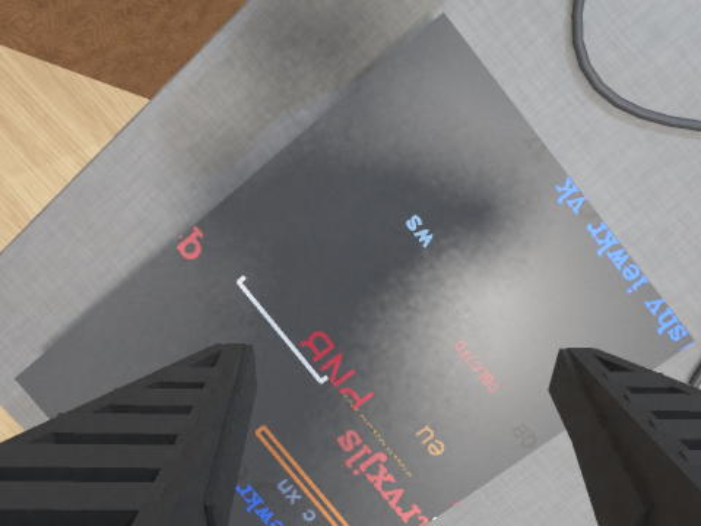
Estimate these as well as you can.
How far is the book at <383, 300> from the surface at <662, 143>? Measure in centimetres. Answer in JSON. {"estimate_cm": 14.3}
How far is the surface at <685, 271> from the surface at <162, 41>? Measure in centimetres. Answer in JSON. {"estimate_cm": 89.8}
How far is the surface at <612, 257> from the surface at <286, 263>? Measure in centimetres. Answer in JSON. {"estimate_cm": 13.4}
How far is the surface at <132, 88> from the surface at <34, 214>? Measure in centimetres. Answer in JSON. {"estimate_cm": 50.1}
